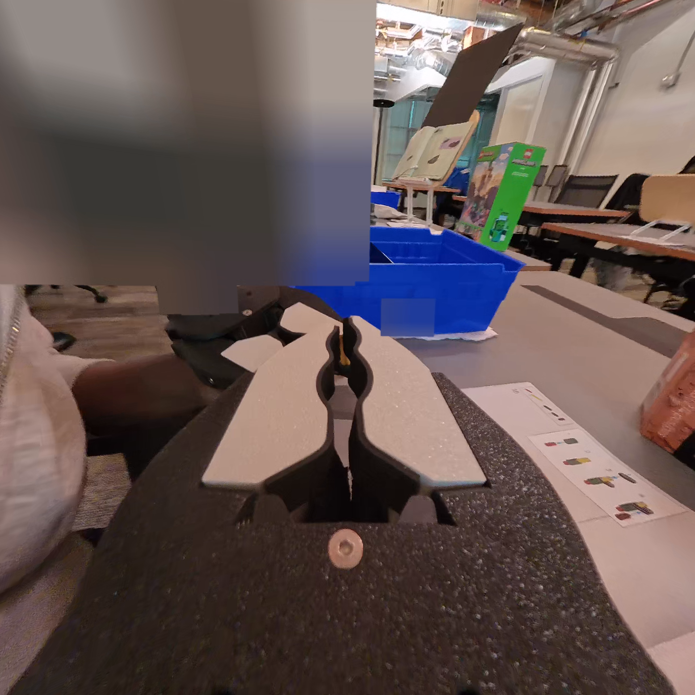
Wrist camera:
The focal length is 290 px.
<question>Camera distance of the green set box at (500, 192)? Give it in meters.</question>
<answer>0.793 m.</answer>
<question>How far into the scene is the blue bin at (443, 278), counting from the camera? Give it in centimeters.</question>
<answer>35.1 cm.</answer>
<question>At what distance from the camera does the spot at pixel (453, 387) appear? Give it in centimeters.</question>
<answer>9.0 cm.</answer>
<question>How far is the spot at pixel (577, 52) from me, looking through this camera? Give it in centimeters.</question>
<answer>391.3 cm.</answer>
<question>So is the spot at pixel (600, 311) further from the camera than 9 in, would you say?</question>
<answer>Yes.</answer>
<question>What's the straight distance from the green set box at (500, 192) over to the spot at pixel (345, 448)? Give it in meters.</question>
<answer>0.860 m.</answer>
